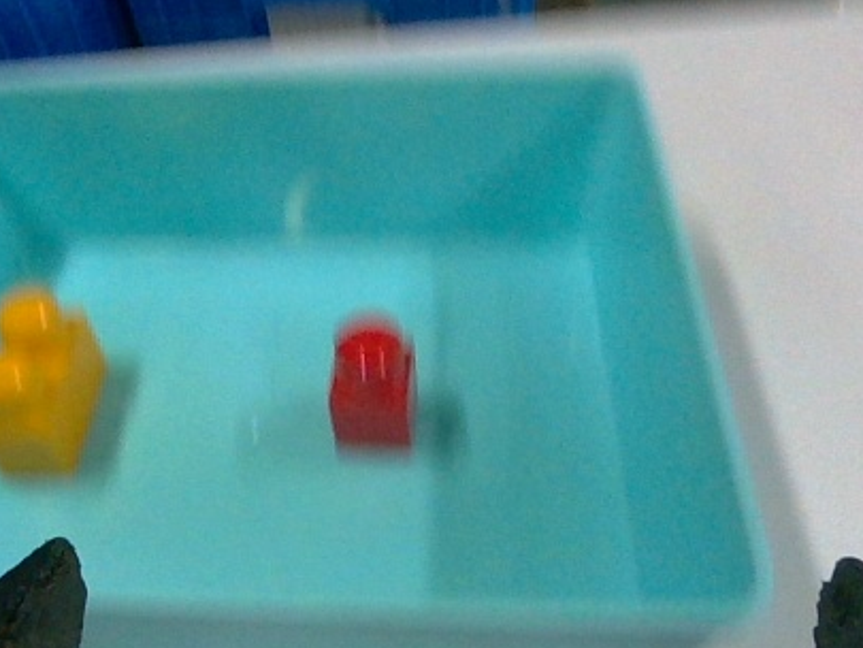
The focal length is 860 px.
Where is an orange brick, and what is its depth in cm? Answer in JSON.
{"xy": [33, 389], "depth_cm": 32.2}
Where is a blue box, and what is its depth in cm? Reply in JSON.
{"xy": [678, 305], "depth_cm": 27.0}
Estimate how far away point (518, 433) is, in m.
0.336
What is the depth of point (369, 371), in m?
0.311
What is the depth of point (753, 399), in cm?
33.8
